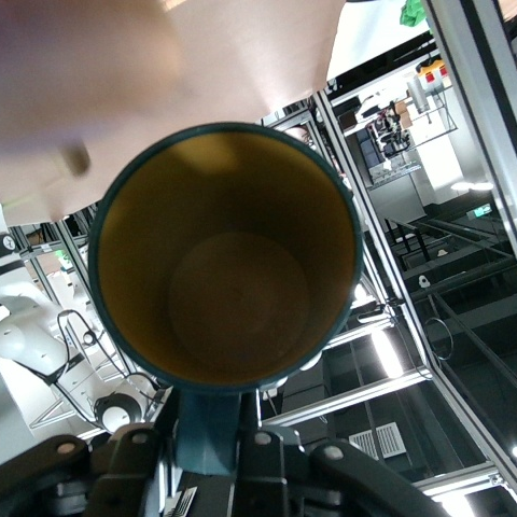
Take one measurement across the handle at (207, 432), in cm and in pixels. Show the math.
Real span ≈ 1.8 cm
Endpoints: (174, 430), (236, 435)
Span in the image = √((236 − 174)² + (435 − 430)²) = 62 px
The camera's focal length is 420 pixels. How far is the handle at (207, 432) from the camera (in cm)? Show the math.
Distance = focal length × real span / span in the image = 420 × 1.8 / 62 = 12.2 cm
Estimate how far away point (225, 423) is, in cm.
12.2
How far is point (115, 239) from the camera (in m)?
0.127
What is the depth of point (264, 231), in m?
0.179
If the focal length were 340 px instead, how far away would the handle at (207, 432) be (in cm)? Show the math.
Distance = focal length × real span / span in the image = 340 × 1.8 / 62 = 9.9 cm
